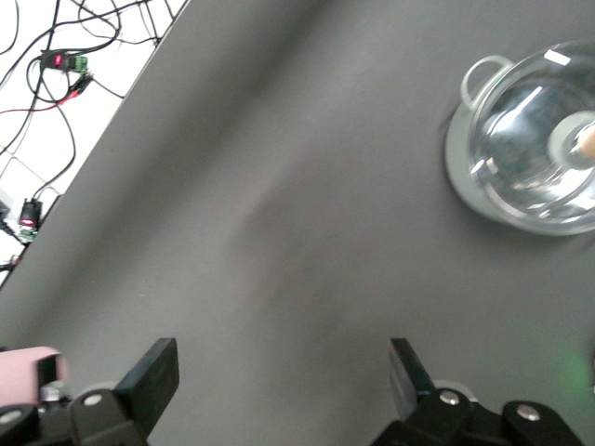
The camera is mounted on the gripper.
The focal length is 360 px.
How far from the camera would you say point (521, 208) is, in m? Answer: About 0.539 m from the camera.
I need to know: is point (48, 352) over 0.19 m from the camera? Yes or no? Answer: yes
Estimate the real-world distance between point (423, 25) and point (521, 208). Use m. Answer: The distance is about 0.327 m.
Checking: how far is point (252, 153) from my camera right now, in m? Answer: The camera is 0.645 m from point (252, 153).
